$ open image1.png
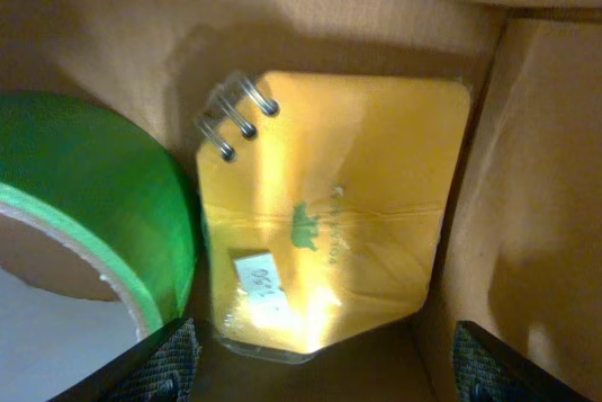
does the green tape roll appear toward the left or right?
left
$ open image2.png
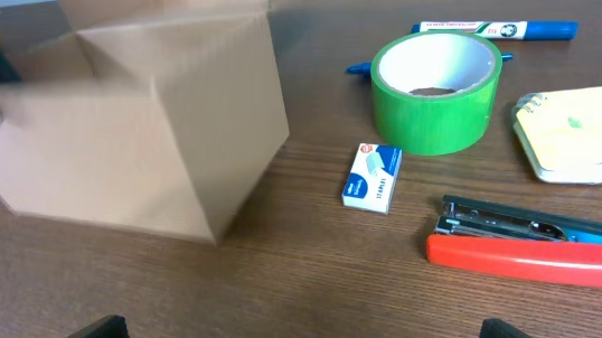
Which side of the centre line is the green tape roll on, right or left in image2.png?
right
